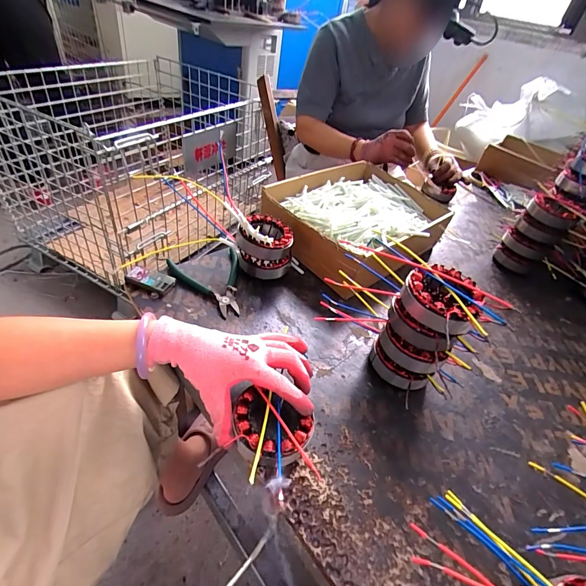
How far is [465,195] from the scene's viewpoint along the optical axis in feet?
3.121

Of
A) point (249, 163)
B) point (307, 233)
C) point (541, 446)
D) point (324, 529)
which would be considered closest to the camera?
point (324, 529)

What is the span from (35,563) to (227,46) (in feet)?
6.654

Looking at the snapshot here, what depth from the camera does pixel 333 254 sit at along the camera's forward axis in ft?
1.735

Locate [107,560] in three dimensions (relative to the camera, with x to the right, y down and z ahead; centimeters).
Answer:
(-21.5, 31.2, 39.8)

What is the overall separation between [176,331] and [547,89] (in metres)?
1.514

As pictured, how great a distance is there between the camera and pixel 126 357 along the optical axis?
348mm

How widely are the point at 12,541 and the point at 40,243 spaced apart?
3.775 feet

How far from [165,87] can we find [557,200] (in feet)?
5.288

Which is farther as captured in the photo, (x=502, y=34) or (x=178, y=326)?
(x=502, y=34)

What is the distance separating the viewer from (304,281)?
0.578 m

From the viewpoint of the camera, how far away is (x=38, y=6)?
124.9cm

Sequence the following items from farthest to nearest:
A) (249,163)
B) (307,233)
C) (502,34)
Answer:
(502,34), (249,163), (307,233)

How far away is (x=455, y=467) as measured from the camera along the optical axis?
15.45 inches

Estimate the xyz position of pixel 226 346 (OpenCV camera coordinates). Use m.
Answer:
(-0.069, 0.057, 0.359)

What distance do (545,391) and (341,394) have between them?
31.5cm

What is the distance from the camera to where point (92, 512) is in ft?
1.290

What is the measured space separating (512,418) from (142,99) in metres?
1.878

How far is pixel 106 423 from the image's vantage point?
402 mm

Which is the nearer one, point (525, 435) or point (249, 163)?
point (525, 435)

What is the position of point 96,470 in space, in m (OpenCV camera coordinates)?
(-0.230, 0.208, 0.399)

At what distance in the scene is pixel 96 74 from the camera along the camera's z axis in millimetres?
1405

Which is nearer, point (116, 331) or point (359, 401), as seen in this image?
point (116, 331)
